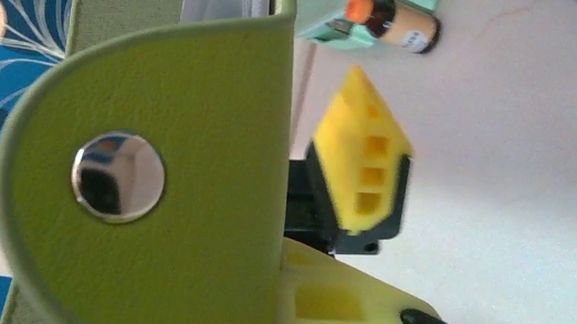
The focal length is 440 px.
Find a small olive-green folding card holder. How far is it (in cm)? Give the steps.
Pixel: (202, 87)
Edges: (3, 131), (287, 145)
Size in pixels = sqrt((287 - 3)^2 + (145 - 131)^2) = 284 px
Actual size ≈ 3.6 cm
Depth = focal length * actual size / size in pixels = 440 * 3.6 / 284 = 5.6 cm
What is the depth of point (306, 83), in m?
0.788
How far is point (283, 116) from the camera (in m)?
0.062
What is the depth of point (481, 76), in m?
0.391
